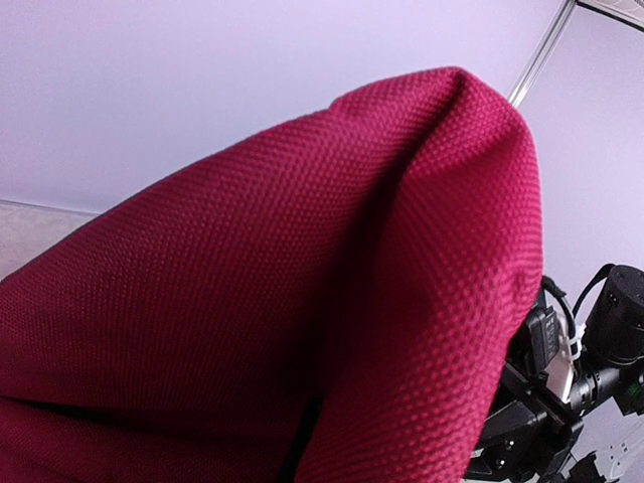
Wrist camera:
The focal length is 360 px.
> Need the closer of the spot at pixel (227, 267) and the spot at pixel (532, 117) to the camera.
the spot at pixel (227, 267)
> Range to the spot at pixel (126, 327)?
around 7 cm
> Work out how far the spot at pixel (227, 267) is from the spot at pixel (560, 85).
around 102 cm
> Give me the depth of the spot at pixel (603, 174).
around 64 cm
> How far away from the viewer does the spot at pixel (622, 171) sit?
around 60 cm
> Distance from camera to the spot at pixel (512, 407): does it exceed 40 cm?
no
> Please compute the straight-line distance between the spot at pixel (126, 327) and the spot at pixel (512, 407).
around 21 cm
